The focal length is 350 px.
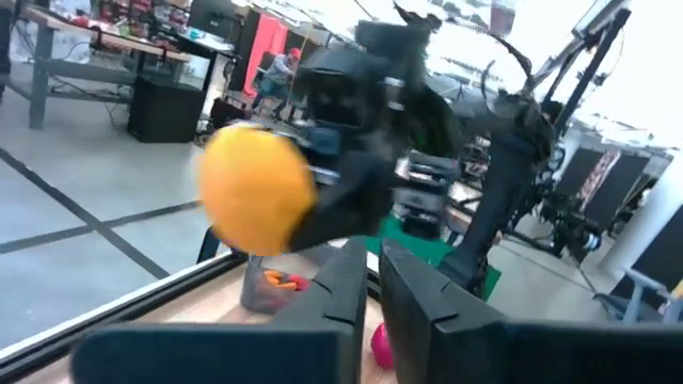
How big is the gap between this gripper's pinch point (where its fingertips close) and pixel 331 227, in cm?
10.6

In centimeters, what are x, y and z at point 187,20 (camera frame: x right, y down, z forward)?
(-164.4, -183.2, 360.6)

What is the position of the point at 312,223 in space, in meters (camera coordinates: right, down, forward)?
(-0.018, 0.016, 0.199)

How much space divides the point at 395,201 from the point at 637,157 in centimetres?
528.2

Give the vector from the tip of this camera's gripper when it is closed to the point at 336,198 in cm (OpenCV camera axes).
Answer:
(-1.4, -1.7, 10.2)

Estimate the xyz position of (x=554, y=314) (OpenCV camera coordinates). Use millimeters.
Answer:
(1757, 994, 2855)

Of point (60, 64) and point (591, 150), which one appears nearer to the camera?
point (60, 64)

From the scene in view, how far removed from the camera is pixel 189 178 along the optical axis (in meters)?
2.943

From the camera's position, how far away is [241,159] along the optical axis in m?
0.166

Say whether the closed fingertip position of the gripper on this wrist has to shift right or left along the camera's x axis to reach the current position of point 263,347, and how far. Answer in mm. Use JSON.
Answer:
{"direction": "left", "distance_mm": 18}

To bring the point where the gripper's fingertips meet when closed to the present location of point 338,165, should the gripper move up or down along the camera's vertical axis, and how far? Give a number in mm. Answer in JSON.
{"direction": "up", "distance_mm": 38}

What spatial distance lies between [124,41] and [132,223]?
1795mm

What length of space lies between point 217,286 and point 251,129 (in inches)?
17.61

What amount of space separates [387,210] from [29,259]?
197.1cm

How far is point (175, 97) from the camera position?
3.305m

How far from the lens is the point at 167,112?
3294 millimetres

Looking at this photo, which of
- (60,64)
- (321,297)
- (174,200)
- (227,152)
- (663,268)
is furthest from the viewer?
(663,268)

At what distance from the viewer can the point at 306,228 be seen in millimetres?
198

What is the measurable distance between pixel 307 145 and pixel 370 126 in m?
0.049

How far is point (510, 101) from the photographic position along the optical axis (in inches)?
18.17

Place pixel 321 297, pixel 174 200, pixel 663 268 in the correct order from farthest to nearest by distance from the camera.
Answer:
1. pixel 663 268
2. pixel 174 200
3. pixel 321 297

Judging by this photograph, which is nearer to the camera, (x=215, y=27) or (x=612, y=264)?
(x=215, y=27)

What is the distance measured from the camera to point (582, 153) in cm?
451.2

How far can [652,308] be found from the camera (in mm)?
2245

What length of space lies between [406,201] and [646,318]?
2.722m

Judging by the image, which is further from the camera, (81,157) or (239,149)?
(81,157)

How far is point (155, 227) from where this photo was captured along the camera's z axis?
2126 millimetres
